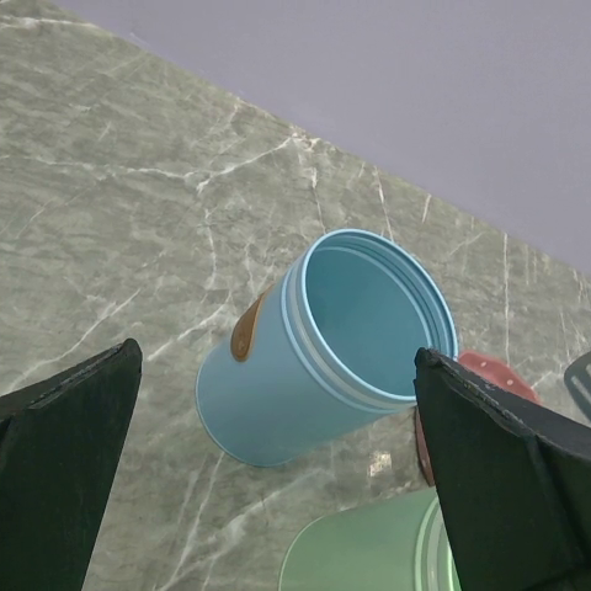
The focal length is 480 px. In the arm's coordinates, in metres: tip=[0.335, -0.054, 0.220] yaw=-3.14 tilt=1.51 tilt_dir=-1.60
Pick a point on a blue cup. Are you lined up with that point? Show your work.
Blue cup: at (314, 363)
Where the gripper would land if it went straight down: (117, 492)
Error right in the picture ≈ 0.055 m
Error up in the picture ≈ 0.042 m
Picture right, in the arm's axes = (cos(yaw), sin(yaw)) = (cos(-3.14), sin(-3.14)) = (-1.000, -0.002)
Picture up, in the arm's axes = (-sin(yaw), cos(yaw)) = (0.002, -1.000)
Move = error right × picture right + error up × picture up = 0.055 × (-1.000, -0.002) + 0.042 × (0.002, -1.000) = (-0.055, -0.042) m
Target = tip + move = (0.335, -0.054) + (-0.055, -0.042) = (0.280, -0.096) m
Length of the move = √((-0.055)² + (-0.042)²) = 0.069 m
Lined up (within 0.02 m)? 0.069 ≥ 0.02, so no
